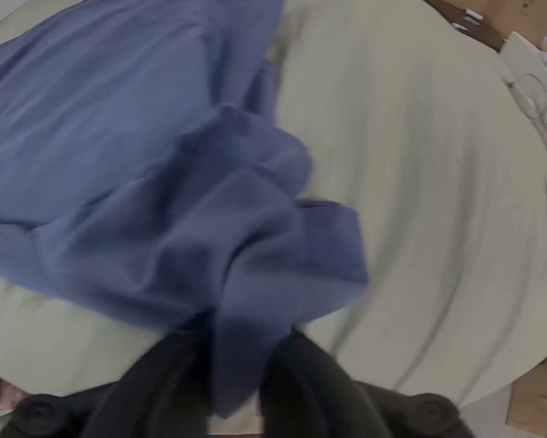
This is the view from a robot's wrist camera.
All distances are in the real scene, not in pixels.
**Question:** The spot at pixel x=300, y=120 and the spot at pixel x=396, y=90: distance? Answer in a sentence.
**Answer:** The spot at pixel x=396, y=90 lies at a distance from the spot at pixel x=300, y=120 of about 9.8 centimeters.

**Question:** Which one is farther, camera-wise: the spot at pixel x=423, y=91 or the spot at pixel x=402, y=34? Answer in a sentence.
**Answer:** From the camera's viewpoint, the farther of the spot at pixel x=423, y=91 and the spot at pixel x=402, y=34 is the spot at pixel x=402, y=34.

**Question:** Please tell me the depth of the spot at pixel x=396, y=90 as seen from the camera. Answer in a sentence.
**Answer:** The camera depth at the spot at pixel x=396, y=90 is 17.5 centimeters.

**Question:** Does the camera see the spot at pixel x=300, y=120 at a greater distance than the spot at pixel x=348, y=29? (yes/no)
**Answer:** No.

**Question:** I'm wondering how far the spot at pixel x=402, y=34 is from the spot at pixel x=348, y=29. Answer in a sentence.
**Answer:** Taking depth into account, the spot at pixel x=348, y=29 and the spot at pixel x=402, y=34 are 7.5 centimeters apart.

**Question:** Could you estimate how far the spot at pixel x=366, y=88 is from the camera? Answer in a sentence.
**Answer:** The spot at pixel x=366, y=88 appears at a camera distance of 17.2 centimeters.

